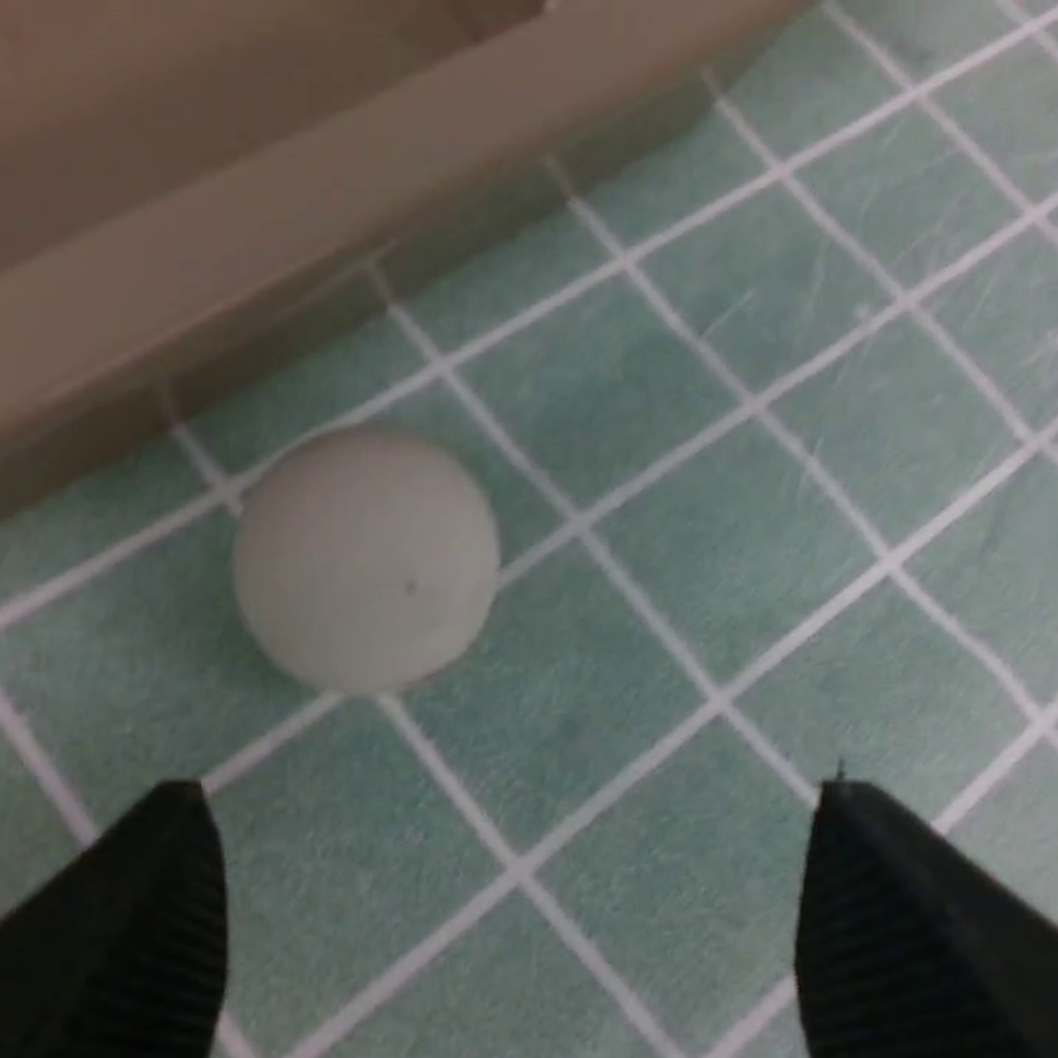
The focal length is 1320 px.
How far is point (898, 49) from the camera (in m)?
0.32
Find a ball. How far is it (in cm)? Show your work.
Position in the image: (368, 560)
Edges: (247, 629), (482, 488)
Size in pixels = sqrt((482 - 247)^2 + (629 - 488)^2) = 274 px
Physical size: about 4.0 cm
Depth = focal length * physical size / size in pixels = 1320 * 4.0 / 274 = 19.3 cm
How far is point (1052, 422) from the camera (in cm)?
27.4
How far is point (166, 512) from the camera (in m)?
0.22
